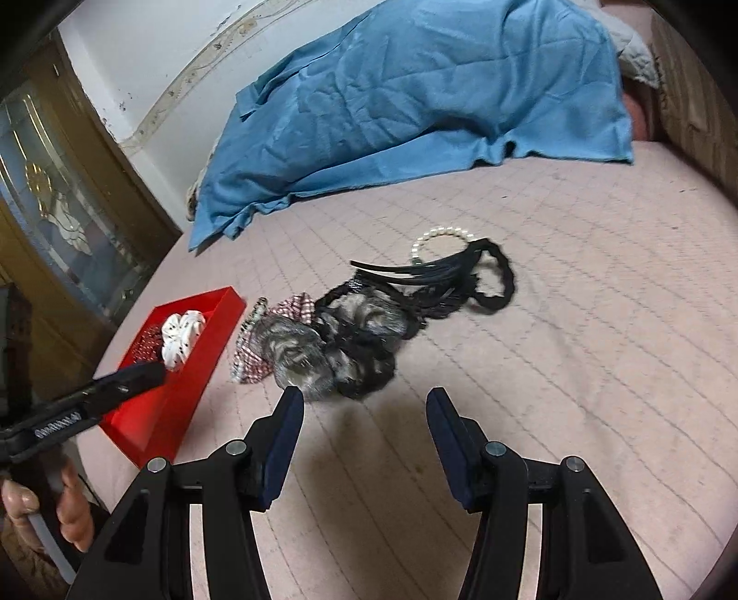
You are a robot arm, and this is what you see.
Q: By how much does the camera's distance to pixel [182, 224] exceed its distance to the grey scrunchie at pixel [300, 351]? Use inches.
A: 36.6 inches
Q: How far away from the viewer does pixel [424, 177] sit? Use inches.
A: 14.8 inches
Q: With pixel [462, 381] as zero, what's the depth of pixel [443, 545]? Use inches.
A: -2.4 inches
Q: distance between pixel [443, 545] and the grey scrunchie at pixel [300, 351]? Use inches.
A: 5.6 inches
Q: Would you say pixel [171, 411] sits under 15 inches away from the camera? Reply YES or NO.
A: YES
